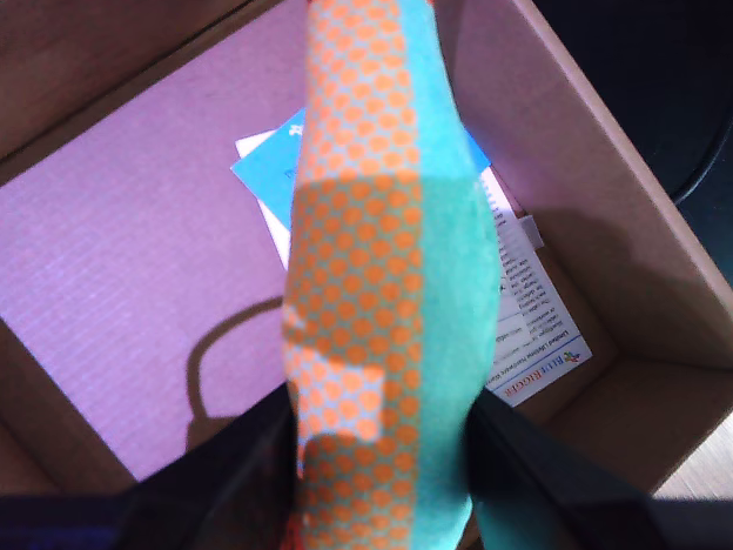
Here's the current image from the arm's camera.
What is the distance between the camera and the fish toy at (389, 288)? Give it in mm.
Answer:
87 mm
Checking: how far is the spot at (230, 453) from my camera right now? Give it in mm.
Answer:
91 mm
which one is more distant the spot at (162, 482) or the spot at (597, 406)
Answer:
the spot at (597, 406)
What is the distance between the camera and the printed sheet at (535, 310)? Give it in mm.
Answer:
215 mm
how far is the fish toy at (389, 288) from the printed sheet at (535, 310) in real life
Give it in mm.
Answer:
144 mm
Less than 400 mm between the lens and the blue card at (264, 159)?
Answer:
yep
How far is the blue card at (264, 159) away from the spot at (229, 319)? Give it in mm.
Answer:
60 mm
